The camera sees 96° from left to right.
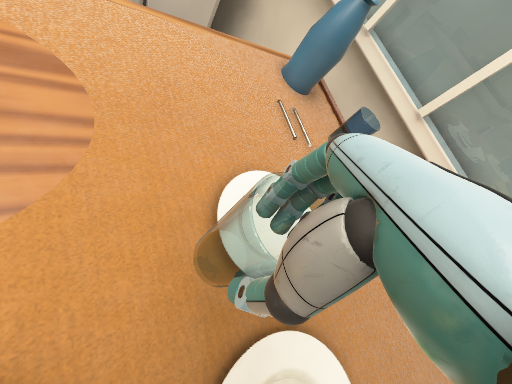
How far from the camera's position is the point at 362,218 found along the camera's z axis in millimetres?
81

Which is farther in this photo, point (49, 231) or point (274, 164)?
point (274, 164)

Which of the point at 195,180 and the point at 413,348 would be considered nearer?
the point at 195,180

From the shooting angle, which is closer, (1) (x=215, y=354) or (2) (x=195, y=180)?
(1) (x=215, y=354)

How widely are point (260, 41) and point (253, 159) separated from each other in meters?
1.12

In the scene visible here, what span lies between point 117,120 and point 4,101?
0.385ft

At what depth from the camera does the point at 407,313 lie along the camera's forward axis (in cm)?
6.1

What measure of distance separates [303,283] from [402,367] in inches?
19.97

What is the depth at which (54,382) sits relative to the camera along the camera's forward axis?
20.8 cm

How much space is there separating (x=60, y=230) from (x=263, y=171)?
0.981 feet

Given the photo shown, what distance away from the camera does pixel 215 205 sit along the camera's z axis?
0.37 metres

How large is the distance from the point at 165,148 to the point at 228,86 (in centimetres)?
23.1

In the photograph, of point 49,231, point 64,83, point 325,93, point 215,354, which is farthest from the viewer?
point 325,93

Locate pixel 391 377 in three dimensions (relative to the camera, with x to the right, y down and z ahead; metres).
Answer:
(0.238, 0.326, 0.404)

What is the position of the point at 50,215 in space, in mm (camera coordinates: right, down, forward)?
(-229, 26, 256)

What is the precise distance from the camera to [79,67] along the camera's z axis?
1.133ft

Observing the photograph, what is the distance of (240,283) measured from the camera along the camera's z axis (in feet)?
0.51

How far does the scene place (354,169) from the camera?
0.10 m

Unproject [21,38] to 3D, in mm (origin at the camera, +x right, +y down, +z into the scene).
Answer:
(-327, -214, 319)

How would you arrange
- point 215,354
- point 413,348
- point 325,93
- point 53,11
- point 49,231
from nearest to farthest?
1. point 49,231
2. point 215,354
3. point 53,11
4. point 413,348
5. point 325,93

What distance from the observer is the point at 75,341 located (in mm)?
226

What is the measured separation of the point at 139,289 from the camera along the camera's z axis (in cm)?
27.0

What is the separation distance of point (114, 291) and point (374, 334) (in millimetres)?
440
